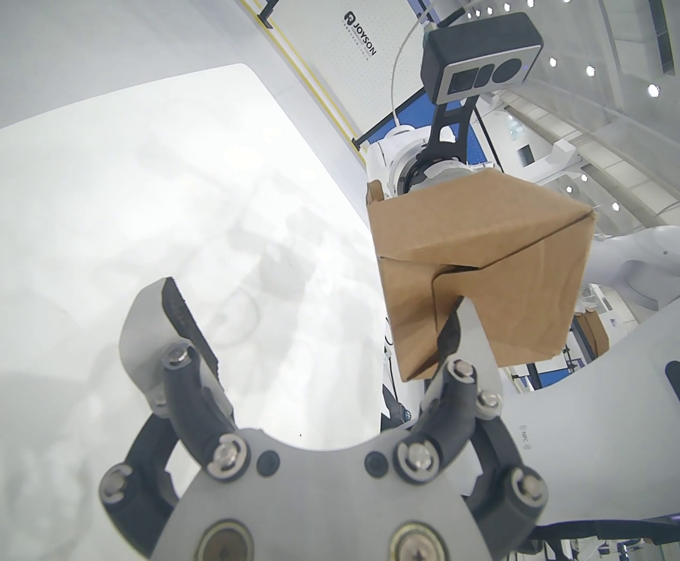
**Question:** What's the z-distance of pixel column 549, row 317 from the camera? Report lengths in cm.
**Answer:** It's roughly 11.3 cm from the lens.

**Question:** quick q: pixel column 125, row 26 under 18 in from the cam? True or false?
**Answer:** false

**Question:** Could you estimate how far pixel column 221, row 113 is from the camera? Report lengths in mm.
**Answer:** 396 mm, roughly.

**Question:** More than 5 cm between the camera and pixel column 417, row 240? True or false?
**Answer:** true

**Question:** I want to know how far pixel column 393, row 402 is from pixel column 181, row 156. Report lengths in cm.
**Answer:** Roughly 97.7 cm in a straight line.

